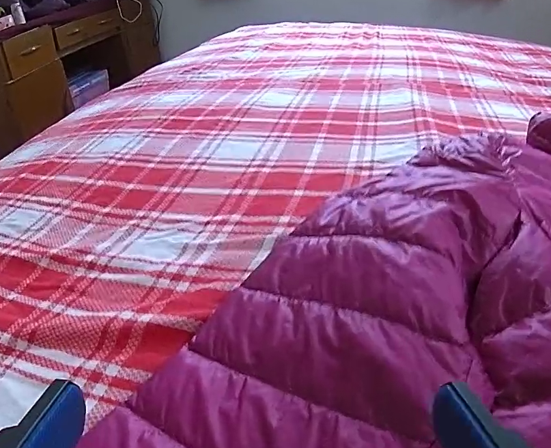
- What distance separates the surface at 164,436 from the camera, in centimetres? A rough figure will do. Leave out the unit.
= 16
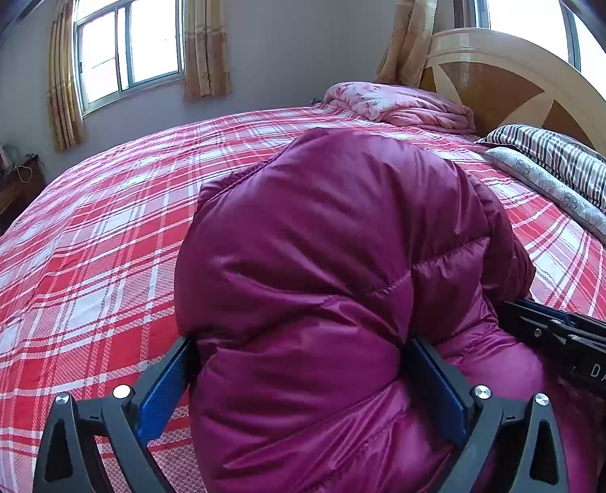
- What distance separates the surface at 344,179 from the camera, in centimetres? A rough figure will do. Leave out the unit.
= 10
